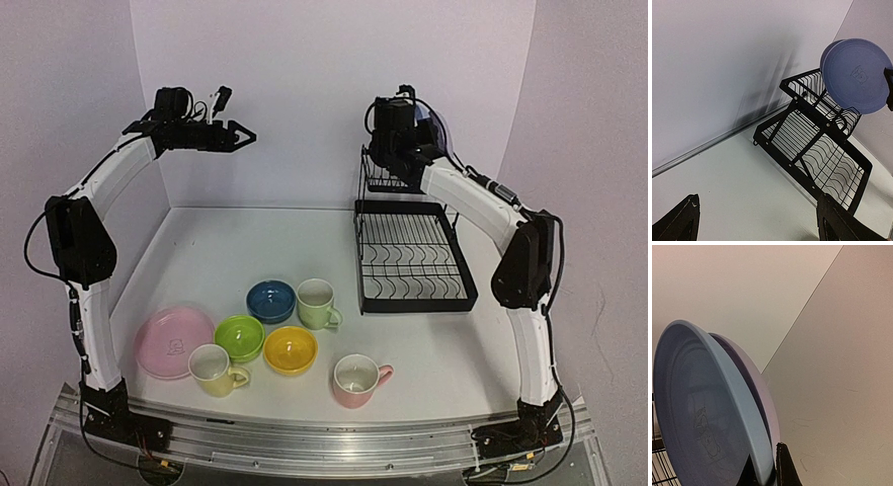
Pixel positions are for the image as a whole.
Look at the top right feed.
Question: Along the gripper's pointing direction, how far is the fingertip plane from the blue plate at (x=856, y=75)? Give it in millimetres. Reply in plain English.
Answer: The approach depth from the fingertips to the blue plate at (x=856, y=75) is about 332 mm.

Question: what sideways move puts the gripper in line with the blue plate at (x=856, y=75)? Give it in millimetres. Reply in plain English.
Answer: The off-center distance of the blue plate at (x=856, y=75) from the gripper centerline is 252 mm right.

